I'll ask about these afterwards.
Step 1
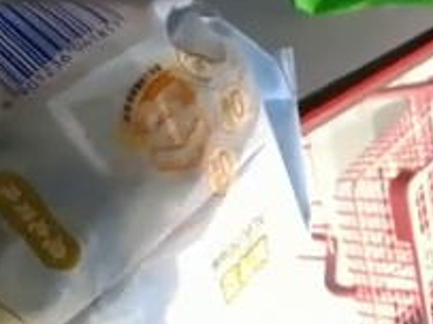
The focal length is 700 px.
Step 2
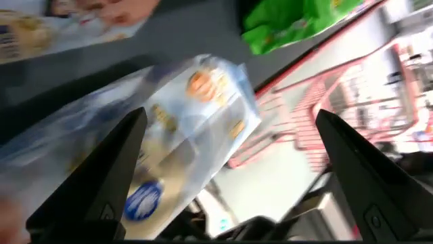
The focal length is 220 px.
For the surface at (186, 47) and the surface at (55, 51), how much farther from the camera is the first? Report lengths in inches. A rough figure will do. 3
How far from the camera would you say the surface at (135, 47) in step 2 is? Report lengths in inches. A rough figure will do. 8
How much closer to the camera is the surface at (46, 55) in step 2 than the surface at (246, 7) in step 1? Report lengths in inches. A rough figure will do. 5
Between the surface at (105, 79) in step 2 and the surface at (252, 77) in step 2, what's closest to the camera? surface at (105, 79) in step 2
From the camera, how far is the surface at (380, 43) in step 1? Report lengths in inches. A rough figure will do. 15
